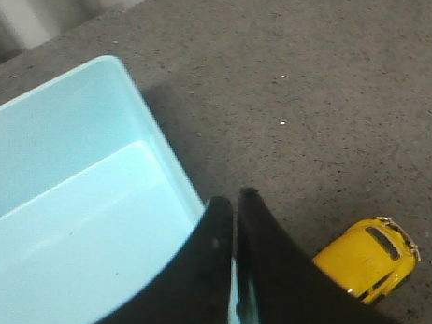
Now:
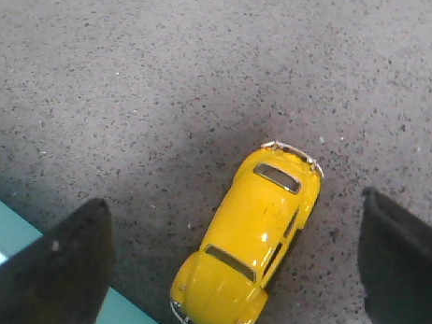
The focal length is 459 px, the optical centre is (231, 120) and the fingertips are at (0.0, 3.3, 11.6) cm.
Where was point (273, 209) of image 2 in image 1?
[372, 262]
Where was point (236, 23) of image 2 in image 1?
[387, 121]
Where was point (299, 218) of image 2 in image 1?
[388, 283]
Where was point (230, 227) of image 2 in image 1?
[334, 260]
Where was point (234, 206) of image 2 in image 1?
[341, 247]
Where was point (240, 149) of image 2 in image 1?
[356, 214]
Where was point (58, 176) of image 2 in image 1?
[213, 176]
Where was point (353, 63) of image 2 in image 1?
out of view
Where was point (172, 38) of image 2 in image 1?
[333, 114]
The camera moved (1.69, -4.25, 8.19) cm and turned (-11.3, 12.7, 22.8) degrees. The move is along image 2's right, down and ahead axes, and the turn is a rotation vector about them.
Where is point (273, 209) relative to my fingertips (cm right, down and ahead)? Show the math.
In image 1: (372, 262)
Lens distortion: small
Corrected for the turn = (372, 262) rotated by (11.3, -12.7, -22.8) degrees = (289, 124)
Shift in y = 124 − 209 = -85 px
Pixels from centre = 124 − 120 = 4 px
Depth = (focal length × move down − pixels from centre × move ahead) / shift = (459 × (-4.25) − 4 × 8.19) / (-85) = (-1950.75 − 32.76) / (-85) = -1983.51 / (-85) = 23.3 cm
Right of the camera = (x − centre x) × depth / focal length = (273 − 231) × 23.3 / 459 = 2.1 cm
Down from the camera = (y − centre y) × depth / focal length = (209 − 120) × 23.3 / 459 = 4.5 cm
Offset = (right, down, depth) − fingertips = (2.1, 4.5, 23.3) − (0.0, 3.3, 11.6) = (2.1, 1.2, 11.7) cm
Between the fingers? no
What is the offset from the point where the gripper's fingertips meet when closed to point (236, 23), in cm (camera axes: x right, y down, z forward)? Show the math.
In image 1: (387, 121)
Lens distortion: small
Corrected for the turn = (387, 121) rotated by (11.3, -12.7, -22.8) degrees = (256, -7)
Shift in y = -7 − 23 = -30 px
Pixels from centre = -7 − 120 = -127 px
Depth = (focal length × move down − pixels from centre × move ahead) / shift = (459 × (-4.25) − (-127) × 8.19) / (-30) = (-1950.75 − (-1040.13)) / (-30) = -910.62 / (-30) = 30.4 cm
Right of the camera = (x − centre x) × depth / focal length = (236 − 231) × 30.4 / 459 = 0.3 cm
Down from the camera = (y − centre y) × depth / focal length = (23 − 120) × 30.4 / 459 = -6.4 cm
Offset = (right, down, depth) − fingertips = (0.3, -6.4, 30.4) − (0.0, 3.3, 11.6) = (0.3, -9.7, 18.8) cm
Between the fingers? no
